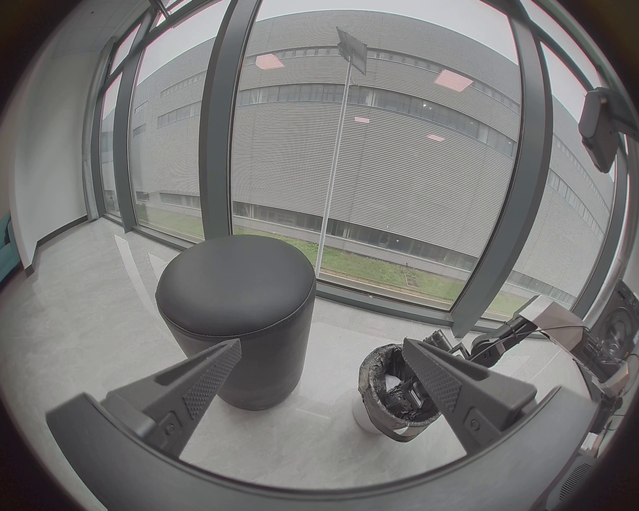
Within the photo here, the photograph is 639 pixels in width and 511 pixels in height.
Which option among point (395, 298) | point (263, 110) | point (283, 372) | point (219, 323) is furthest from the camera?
point (395, 298)

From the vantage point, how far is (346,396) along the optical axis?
1.588 ft

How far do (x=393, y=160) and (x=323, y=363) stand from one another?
86.3cm

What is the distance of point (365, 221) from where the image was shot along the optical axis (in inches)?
30.75

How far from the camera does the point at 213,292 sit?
241 mm

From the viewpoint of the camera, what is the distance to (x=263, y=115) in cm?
66.1

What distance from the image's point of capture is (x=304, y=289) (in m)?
0.296

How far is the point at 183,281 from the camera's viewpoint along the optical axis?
0.799ft

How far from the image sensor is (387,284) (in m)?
0.894

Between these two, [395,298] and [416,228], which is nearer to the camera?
[416,228]

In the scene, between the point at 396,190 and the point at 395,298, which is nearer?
the point at 396,190

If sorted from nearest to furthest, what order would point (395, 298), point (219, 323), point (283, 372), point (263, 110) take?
point (219, 323)
point (283, 372)
point (263, 110)
point (395, 298)

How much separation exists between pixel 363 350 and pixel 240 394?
0.525 metres

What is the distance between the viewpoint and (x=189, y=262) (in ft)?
0.943

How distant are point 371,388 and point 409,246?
2.147 ft

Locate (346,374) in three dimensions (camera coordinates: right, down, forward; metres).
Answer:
(0.098, 0.437, 0.563)

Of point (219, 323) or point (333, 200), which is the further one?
point (333, 200)

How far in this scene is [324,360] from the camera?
0.605 m

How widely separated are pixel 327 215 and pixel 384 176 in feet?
1.027

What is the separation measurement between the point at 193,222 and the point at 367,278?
1.174 m

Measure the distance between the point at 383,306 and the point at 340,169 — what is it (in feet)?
2.320

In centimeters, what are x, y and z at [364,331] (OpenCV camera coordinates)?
(21.0, 35.0, 75.8)

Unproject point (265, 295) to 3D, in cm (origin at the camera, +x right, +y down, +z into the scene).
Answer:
(-8.4, 6.1, 25.8)
